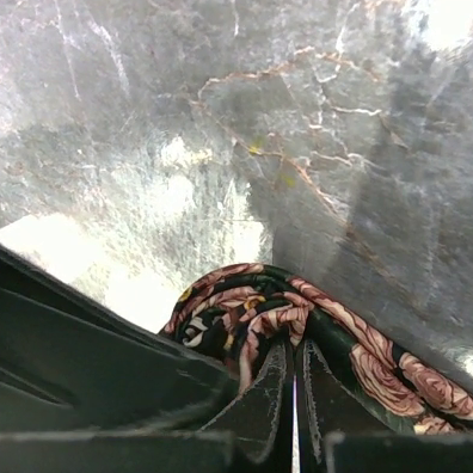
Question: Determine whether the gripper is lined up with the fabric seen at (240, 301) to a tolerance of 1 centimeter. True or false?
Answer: false

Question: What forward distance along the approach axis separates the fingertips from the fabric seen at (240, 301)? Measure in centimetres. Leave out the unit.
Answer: 0.7

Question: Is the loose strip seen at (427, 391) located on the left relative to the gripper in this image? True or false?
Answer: false

